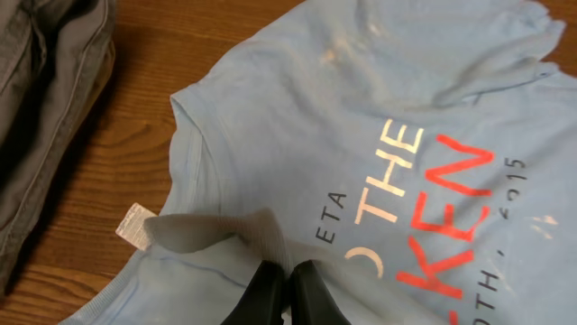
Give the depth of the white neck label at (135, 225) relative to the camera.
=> 0.226 metres
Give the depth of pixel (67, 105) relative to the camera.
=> 0.189 metres
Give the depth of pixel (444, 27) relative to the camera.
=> 0.272 metres
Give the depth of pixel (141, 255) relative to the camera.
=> 0.218 metres
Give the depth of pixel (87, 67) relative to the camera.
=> 0.194 metres
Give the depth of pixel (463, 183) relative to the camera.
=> 0.240 metres
